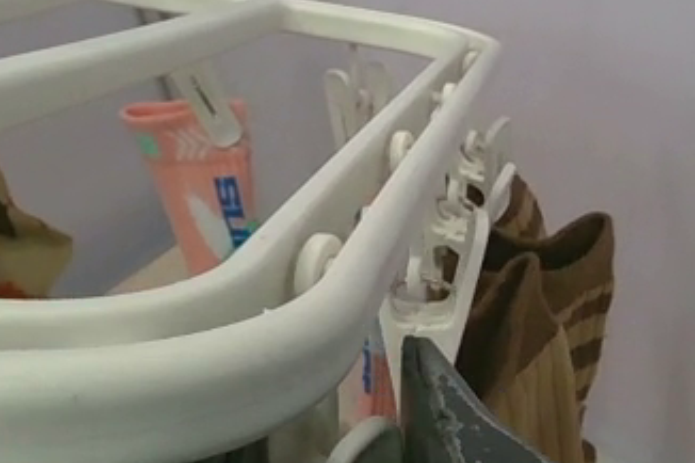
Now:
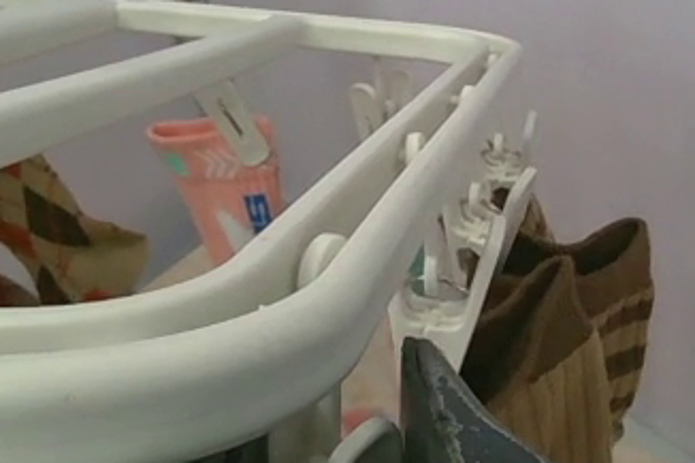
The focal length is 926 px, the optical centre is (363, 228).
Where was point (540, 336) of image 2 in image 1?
[518, 321]
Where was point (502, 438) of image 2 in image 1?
on the gripper
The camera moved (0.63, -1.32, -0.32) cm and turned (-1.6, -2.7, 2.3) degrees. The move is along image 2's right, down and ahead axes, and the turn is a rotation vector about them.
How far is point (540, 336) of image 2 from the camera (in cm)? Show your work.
Same point in image 1: (518, 321)
Lens distortion: small
With the camera's turn undone = (518, 321) rotated by (1.6, 2.7, -2.3) degrees = (566, 288)
Shift in y = 288 - 336 = -48 px
Pixels from centre = 288 - 228 = 60 px
Depth = (focal length * move down - pixels from centre * move ahead) / shift = (926 * (-1.32) - 60 * (-0.32)) / (-48) = (-1222.32 - (-19.2)) / (-48) = -1203.12 / (-48) = 25.1 cm
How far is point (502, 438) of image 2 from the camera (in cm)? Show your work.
Same point in image 1: it moves with the camera, so can't triangulate
Estimated depth: about 10.2 cm
